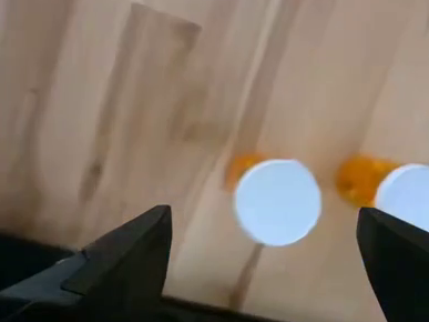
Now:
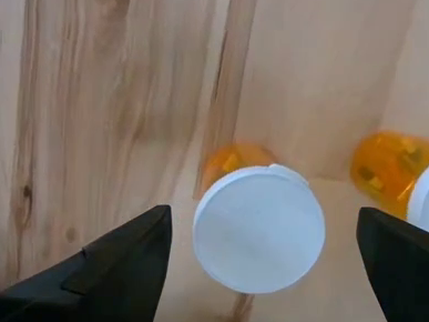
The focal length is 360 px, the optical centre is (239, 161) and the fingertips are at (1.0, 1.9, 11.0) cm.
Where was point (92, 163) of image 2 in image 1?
[149, 154]
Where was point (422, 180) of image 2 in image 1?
[381, 187]
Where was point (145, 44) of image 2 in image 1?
[202, 74]
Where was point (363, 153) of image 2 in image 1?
[346, 170]
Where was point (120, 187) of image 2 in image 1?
[167, 173]
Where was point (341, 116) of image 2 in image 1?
[333, 140]
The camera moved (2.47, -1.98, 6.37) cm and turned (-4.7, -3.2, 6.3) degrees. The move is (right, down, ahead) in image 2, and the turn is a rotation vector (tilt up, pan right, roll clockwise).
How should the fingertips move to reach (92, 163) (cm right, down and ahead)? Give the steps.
Match in image 1: (149, 154)
Lens distortion: small
Without the rotation = (149, 154) rotated by (4.7, 3.2, -6.3) degrees = (168, 133)
Parallax in x = 168 - 92 = 76 px
Pixels from centre = 168 - 239 = -71 px
Depth = (focal length * move right - pixels from centre * move ahead) / parallax = (360 * 2.47 - (-71) * 6.37) / 76 = (889.2 - (-452.27)) / 76 = 1341.47 / 76 = 17.7 cm
Right of the camera = (x - centre x) * depth / focal length = (92 - 239) * 17.7 / 360 = -7.2 cm
Down from the camera = (y - centre y) * depth / focal length = (163 - 161) * 17.7 / 360 = 0.1 cm
From the fingertips = (right, down, depth) - fingertips = (-7.2, 0.1, 17.7) - (1.0, 1.9, 11.0) = (-8.2, -1.8, 6.7) cm
If I closed now, would that point be between the fingertips? no
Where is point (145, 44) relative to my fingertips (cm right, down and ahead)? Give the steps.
Match in image 1: (202, 74)
Lens distortion: small
Without the rotation = (202, 74) rotated by (4.7, 3.2, -6.3) degrees = (210, 46)
Parallax in x = 210 - 145 = 65 px
Pixels from centre = 210 - 239 = -29 px
Depth = (focal length * move right - pixels from centre * move ahead) / parallax = (360 * 2.47 - (-29) * 6.37) / 65 = (889.2 - (-184.73)) / 65 = 1073.93 / 65 = 16.5 cm
Right of the camera = (x - centre x) * depth / focal length = (145 - 239) * 16.5 / 360 = -4.3 cm
Down from the camera = (y - centre y) * depth / focal length = (44 - 161) * 16.5 / 360 = -5.4 cm
From the fingertips = (right, down, depth) - fingertips = (-4.3, -5.4, 16.5) - (1.0, 1.9, 11.0) = (-5.3, -7.3, 5.5) cm
If I closed now, would that point be between the fingertips? no
